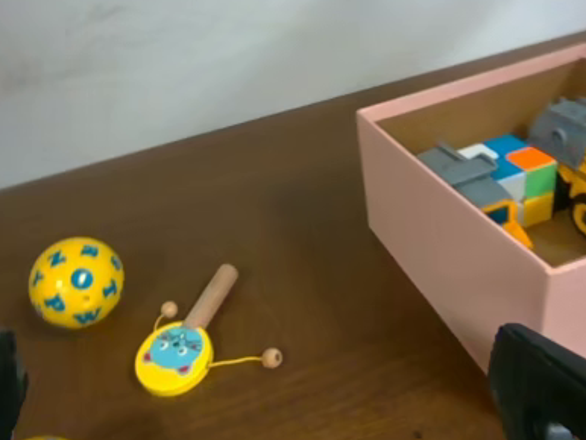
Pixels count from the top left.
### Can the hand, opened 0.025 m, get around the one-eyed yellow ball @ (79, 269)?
no

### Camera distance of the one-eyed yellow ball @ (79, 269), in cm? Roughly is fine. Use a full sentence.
Measured from the camera, the one-eyed yellow ball @ (79, 269) is 34 cm away.

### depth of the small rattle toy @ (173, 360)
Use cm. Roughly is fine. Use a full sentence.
The camera sees the small rattle toy @ (173, 360) at a depth of 31 cm.

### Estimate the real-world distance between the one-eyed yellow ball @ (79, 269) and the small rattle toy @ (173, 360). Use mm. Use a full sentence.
The one-eyed yellow ball @ (79, 269) and the small rattle toy @ (173, 360) sit about 91 mm from each other.

